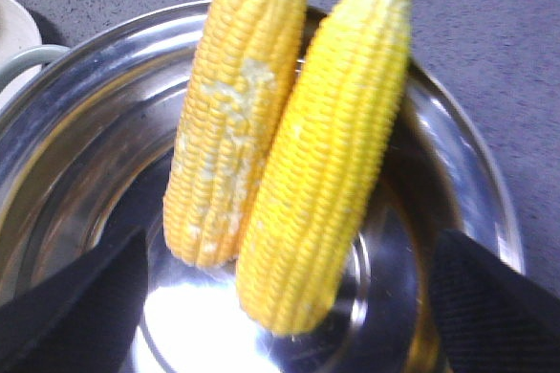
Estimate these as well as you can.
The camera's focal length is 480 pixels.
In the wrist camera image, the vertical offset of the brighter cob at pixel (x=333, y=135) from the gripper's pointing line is 0.7cm up.
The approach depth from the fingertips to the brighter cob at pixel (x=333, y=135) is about 7.6cm.
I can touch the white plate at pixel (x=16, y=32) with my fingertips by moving 23.1cm left, 1.4cm up and 31.1cm forward.
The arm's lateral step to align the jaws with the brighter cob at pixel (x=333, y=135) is 1.6cm right.
